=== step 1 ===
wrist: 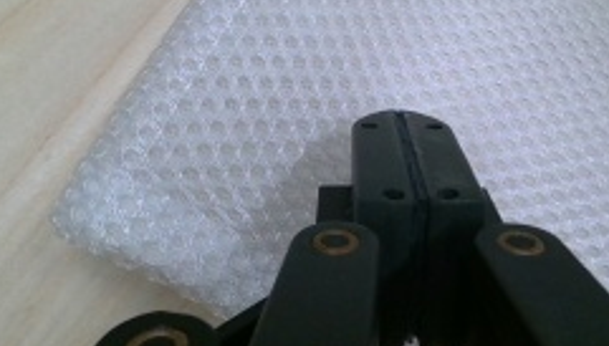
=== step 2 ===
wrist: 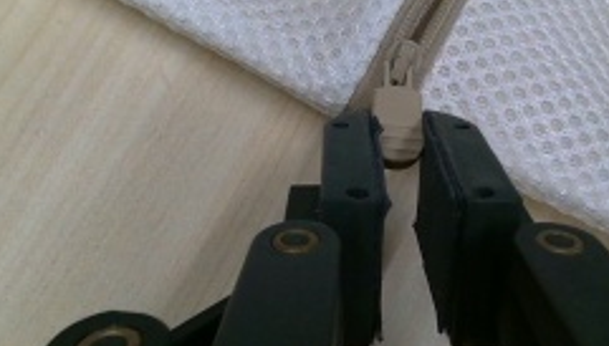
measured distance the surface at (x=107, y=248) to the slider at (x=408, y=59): 3.0 inches
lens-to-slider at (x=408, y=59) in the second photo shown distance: 4.8 inches
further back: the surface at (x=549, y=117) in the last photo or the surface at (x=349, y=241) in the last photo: The surface at (x=549, y=117) in the last photo
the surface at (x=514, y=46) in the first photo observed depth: 4.3 inches
